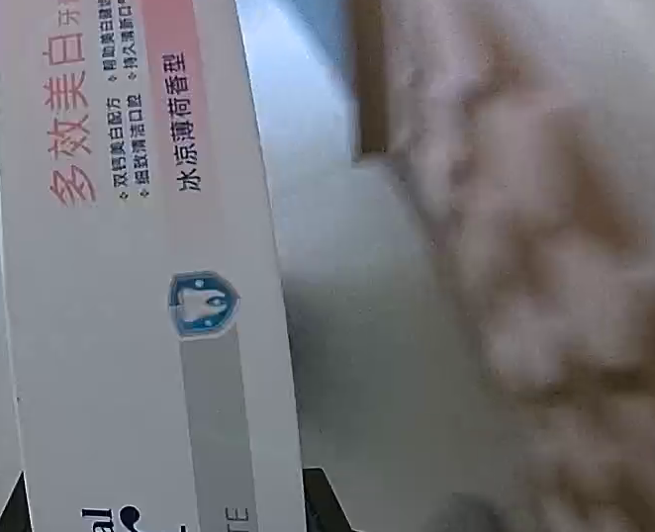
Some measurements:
From the camera's viewpoint, is point (496, 340) closer in than point (518, 121)? nope
From the camera's viewpoint, is point (113, 221) closer in than point (522, 489)? yep
From the camera's viewpoint, is point (63, 381) closer in than point (472, 420)? yep
Judging from the image, how far is point (496, 340) from point (432, 371)? (Unit: mm) No need to be exact. Number only. 448
Checking: how far is point (432, 371) from my camera right now? (Unit: mm) No need to be exact. Number only. 883
Kindly provide the distance between point (518, 121) and point (63, 381). (Unit: mm) No need to be exact. Number only. 229
